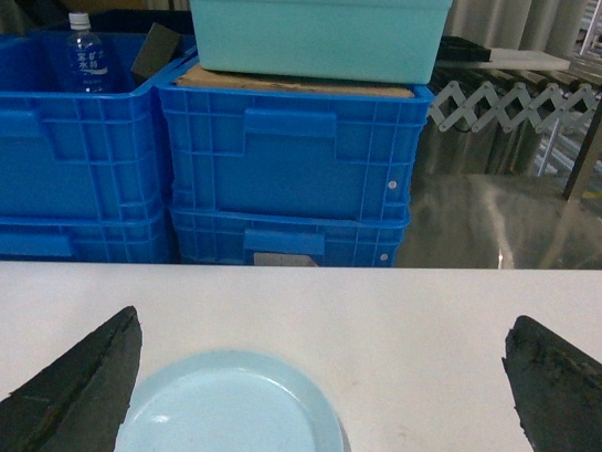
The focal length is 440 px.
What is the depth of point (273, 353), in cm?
42.9
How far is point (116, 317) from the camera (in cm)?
9.0
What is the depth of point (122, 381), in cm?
8.8
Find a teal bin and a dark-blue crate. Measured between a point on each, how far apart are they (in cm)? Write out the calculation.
Teal bin: at (257, 27), depth ≈ 53.6 cm
Dark-blue crate: at (282, 154), depth ≈ 52.2 cm
Gap in the image plane ≈ 16.1 cm
Depth gap = 53.6 - 52.2 = 1.4 cm
Straight-line distance = √(gap in the image plane² + depth gap²) = √(16.1² + 1.4²) = 16.2 cm
